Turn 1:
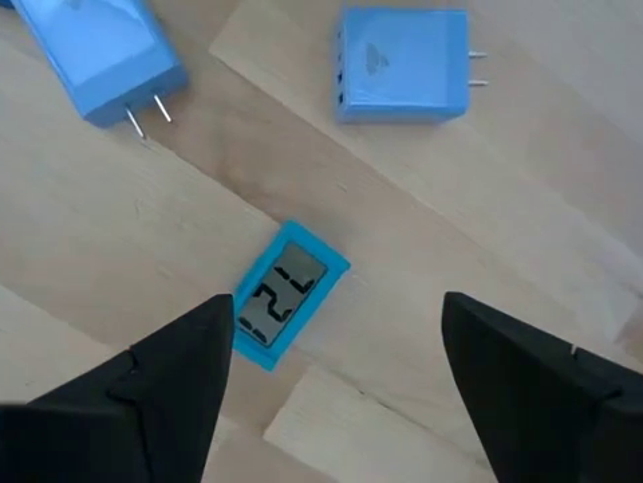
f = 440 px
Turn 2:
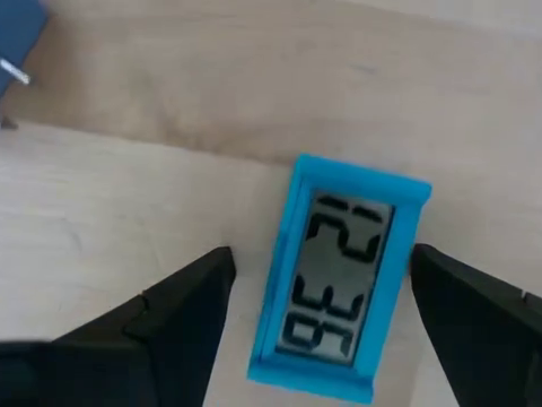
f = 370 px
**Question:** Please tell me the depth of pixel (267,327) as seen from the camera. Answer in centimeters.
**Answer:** 9.5

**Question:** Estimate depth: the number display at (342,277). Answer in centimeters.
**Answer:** 9.4

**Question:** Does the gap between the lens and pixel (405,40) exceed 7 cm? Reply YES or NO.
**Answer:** YES.

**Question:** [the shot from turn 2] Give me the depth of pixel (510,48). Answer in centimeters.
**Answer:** 9.5

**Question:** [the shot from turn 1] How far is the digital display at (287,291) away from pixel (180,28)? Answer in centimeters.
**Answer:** 12.9

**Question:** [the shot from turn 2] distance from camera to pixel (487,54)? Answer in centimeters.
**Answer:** 9.5

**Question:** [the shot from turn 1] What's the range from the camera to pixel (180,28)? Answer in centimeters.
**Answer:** 19.4

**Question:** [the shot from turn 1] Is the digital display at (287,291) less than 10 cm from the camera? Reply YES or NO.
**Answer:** NO.

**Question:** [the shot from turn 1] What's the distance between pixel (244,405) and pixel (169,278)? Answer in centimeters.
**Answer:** 7.2

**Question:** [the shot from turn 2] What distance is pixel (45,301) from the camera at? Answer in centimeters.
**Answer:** 11.2

